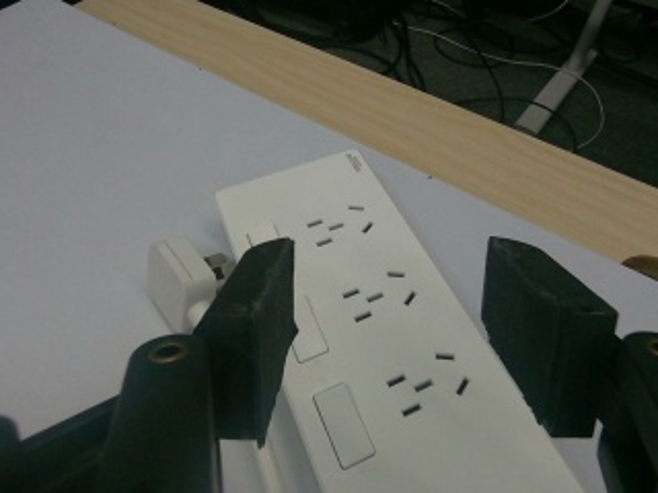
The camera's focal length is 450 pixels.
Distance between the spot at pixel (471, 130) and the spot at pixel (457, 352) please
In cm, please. approx. 20.3 cm
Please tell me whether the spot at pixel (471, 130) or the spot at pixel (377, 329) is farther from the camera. the spot at pixel (471, 130)
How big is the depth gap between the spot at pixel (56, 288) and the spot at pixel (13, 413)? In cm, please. approx. 3.6 cm
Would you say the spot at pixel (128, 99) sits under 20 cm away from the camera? no
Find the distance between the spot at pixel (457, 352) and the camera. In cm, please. approx. 18.4 cm
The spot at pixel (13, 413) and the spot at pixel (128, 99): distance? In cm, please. approx. 21.8 cm
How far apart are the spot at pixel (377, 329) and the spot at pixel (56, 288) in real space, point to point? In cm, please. approx. 16.9 cm
